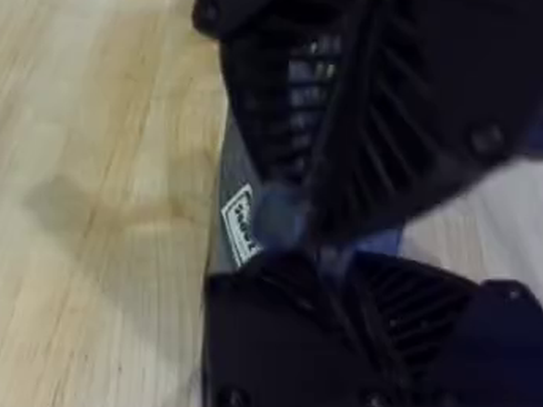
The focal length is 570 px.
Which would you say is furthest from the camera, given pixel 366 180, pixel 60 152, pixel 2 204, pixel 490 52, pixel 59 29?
pixel 59 29

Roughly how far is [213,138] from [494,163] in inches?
9.31

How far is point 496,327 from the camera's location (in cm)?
15.3

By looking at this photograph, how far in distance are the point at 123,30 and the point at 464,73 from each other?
0.327m

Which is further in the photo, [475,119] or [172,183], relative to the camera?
[172,183]

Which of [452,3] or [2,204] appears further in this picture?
[2,204]

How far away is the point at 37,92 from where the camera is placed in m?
0.359

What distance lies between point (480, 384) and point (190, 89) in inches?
10.78

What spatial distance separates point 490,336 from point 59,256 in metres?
0.214

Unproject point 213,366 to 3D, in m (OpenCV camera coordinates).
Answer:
(-0.014, 0.038, 0.134)

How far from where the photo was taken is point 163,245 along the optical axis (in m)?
0.295

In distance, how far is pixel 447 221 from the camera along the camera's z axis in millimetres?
312

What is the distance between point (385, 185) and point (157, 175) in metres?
0.206

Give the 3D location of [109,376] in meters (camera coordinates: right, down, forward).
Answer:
(-0.073, 0.078, 0.253)

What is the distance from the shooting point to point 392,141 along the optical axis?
0.135 m

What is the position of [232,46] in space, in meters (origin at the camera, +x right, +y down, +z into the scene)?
(-0.011, -0.043, 0.157)

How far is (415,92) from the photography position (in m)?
0.128

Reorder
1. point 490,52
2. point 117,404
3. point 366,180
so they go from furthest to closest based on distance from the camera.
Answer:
point 117,404 > point 366,180 > point 490,52

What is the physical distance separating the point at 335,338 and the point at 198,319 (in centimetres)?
13.9

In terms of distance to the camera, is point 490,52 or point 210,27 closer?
point 490,52

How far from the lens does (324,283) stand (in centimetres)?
16.4

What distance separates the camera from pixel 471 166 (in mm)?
122

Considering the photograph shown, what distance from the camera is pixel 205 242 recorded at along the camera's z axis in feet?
0.975
